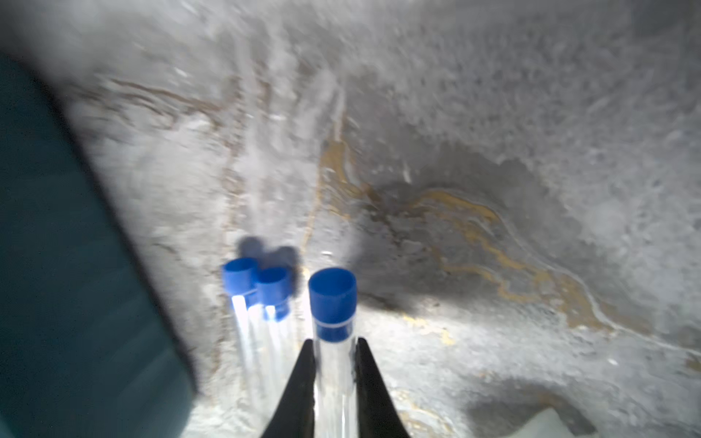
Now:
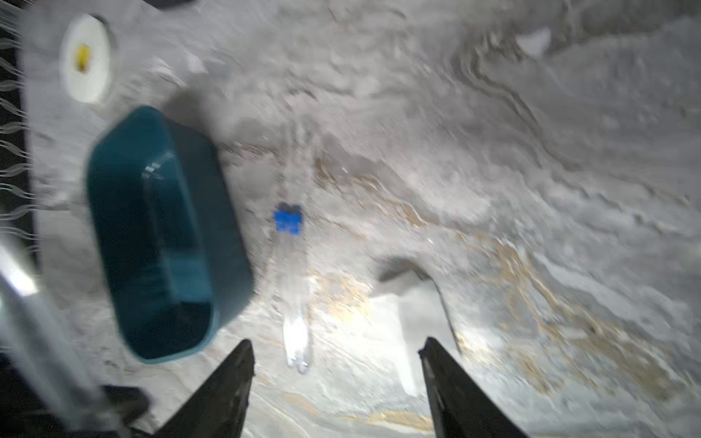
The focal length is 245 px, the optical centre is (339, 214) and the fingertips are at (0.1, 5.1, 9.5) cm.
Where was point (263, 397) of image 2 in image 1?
out of view
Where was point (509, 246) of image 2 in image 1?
out of view
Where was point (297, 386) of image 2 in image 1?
out of view
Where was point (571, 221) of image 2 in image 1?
out of view
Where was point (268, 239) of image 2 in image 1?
[215, 308]
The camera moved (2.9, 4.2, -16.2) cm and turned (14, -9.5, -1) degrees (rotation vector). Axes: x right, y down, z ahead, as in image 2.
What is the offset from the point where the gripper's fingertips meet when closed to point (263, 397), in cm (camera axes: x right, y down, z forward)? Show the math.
Same point in image 1: out of view, so can't triangulate
Estimated depth: about 29.5 cm
Right of the camera: about -9.1 cm
Down from the camera: about 20.6 cm
From the fingertips = (right, down, depth) - fingertips = (-9.1, 20.6, 29.5) - (0.1, 5.1, 9.5) = (-9.2, 15.5, 20.0) cm
Would closing now pinch that exact spot? no
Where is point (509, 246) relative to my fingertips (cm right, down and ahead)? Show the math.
Same point in image 1: out of view, so can't triangulate
Estimated depth: about 19.8 cm
Right of the camera: about 13.7 cm
Down from the camera: about 2.4 cm
From the fingertips = (right, down, depth) - fingertips = (13.7, 2.4, 19.8) - (0.1, 5.1, 9.5) = (13.6, -2.7, 10.3) cm
Would closing now pinch that exact spot? no
